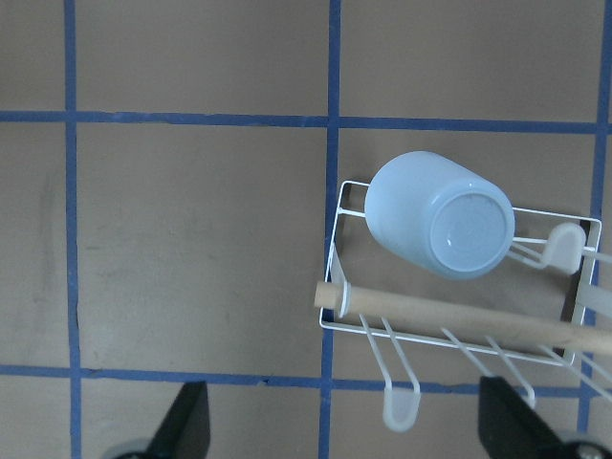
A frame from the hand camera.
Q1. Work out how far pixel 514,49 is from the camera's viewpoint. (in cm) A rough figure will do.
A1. Depth: 38 cm.

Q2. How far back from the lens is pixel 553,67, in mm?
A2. It's 385 mm away.

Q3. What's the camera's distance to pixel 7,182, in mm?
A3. It's about 408 mm away.

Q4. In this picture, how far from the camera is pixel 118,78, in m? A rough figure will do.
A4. About 0.40 m from the camera.

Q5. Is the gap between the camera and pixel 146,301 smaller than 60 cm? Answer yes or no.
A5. Yes

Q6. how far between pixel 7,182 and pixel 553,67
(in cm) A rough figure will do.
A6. roughly 50 cm

